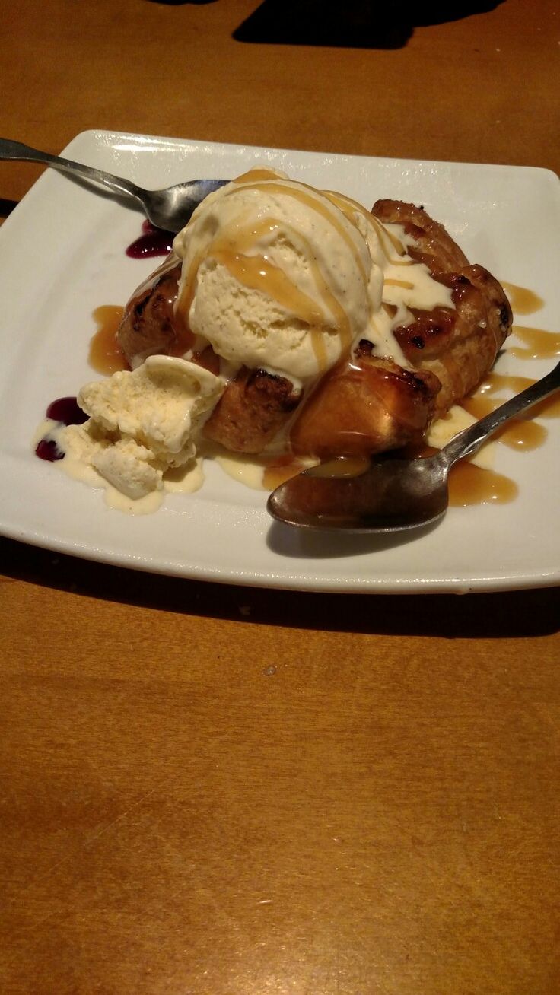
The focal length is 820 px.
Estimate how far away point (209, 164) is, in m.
0.39
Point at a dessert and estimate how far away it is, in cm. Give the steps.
Location: (290, 335)
Edges: (63, 435), (485, 271)
Size in pixels = √((485 - 63)² + (435 - 271)²) = 453 px
Real size ≈ 15.3 cm
Distance from the camera = focal length · real size / size in pixels = 820 · 15.3 / 453 = 27.7 cm
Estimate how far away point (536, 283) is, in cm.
33.7
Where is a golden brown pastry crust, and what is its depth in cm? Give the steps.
Location: (357, 382)
Edges: (130, 364), (509, 329)
Size in pixels = √((509 - 130)² + (364 - 329)²) = 381 px
Real size ≈ 13.2 cm
Distance from the camera = focal length · real size / size in pixels = 820 · 13.2 / 381 = 28.4 cm
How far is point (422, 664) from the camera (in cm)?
24.8
